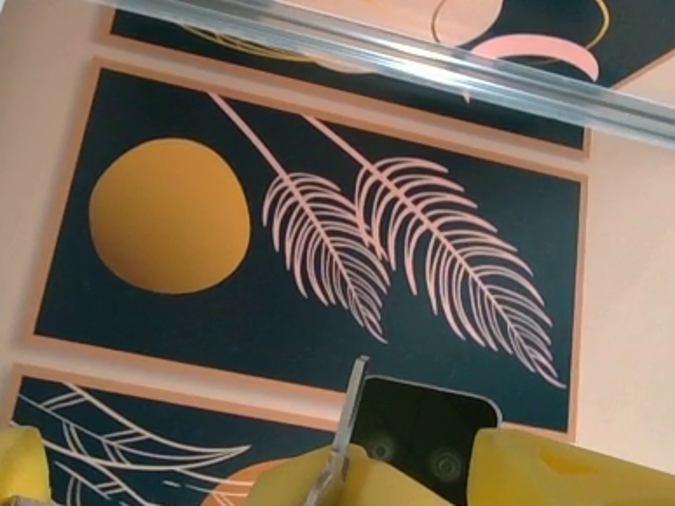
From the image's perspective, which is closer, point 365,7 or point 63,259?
point 63,259

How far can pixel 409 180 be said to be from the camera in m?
0.84

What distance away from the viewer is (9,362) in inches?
26.30

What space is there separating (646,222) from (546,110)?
19.1 cm

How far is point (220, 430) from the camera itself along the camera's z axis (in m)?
0.73

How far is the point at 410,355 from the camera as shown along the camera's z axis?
0.81 m

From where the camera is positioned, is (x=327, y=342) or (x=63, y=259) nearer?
(x=63, y=259)

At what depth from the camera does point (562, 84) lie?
0.90 metres

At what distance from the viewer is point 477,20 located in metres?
0.79

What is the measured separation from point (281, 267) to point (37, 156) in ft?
0.97

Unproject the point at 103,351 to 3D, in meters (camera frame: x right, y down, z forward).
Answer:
(-0.244, 0.103, 0.703)

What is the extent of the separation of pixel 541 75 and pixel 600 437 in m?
0.44

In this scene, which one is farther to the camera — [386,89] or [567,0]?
[386,89]

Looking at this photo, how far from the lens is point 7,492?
3.09 inches

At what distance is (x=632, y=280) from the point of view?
91.0cm

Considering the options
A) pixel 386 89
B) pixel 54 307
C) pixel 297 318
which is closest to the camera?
pixel 54 307

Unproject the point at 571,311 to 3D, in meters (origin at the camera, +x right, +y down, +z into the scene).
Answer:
(0.278, 0.069, 0.876)

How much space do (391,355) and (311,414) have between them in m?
0.11

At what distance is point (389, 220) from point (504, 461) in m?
0.74

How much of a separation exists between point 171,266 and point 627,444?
0.57 m

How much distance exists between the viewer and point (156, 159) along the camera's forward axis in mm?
751

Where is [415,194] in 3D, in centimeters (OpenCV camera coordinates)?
(9.2, -7.1, 84.1)

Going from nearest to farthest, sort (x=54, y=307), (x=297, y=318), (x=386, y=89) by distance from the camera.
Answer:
(x=54, y=307) < (x=297, y=318) < (x=386, y=89)
